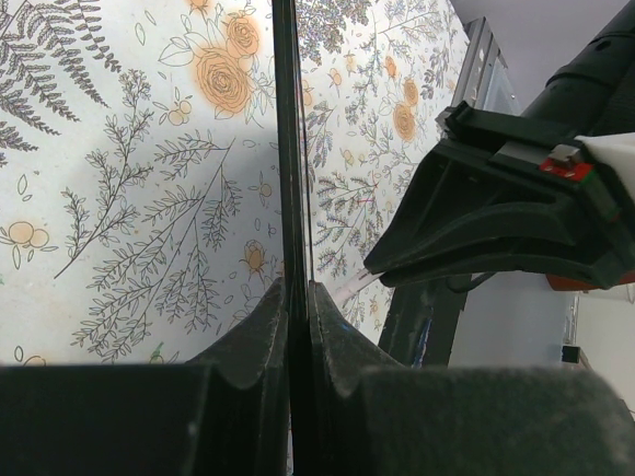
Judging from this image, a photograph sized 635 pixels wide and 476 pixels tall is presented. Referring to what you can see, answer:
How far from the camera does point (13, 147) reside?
0.189m

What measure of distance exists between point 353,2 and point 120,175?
0.283 metres

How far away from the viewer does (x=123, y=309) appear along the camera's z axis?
218 mm

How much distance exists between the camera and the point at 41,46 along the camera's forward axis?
7.88 inches

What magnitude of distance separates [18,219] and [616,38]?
11.13 inches

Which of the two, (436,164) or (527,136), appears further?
(436,164)

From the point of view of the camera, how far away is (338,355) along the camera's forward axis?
83 millimetres

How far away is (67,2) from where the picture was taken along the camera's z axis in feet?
0.690

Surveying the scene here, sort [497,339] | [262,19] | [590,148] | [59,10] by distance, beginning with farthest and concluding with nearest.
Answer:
1. [497,339]
2. [262,19]
3. [59,10]
4. [590,148]

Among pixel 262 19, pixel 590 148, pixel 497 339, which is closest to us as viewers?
pixel 590 148

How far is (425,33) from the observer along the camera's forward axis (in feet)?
1.604

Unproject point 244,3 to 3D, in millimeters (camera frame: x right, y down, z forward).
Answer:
(-51, -164, 296)

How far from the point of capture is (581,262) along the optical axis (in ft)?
0.595

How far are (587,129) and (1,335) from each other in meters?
0.267

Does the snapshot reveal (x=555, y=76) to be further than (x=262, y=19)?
No

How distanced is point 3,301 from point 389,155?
0.327 meters

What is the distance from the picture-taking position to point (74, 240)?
0.204 meters

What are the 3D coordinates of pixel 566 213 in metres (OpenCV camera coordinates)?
(0.093, -0.009, 0.163)

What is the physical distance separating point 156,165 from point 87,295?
79 millimetres

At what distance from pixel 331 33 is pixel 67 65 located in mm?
225

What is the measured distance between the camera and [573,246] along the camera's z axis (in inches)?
7.41

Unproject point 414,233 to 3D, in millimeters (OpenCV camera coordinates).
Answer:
(53, -2, 238)

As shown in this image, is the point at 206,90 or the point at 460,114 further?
the point at 206,90
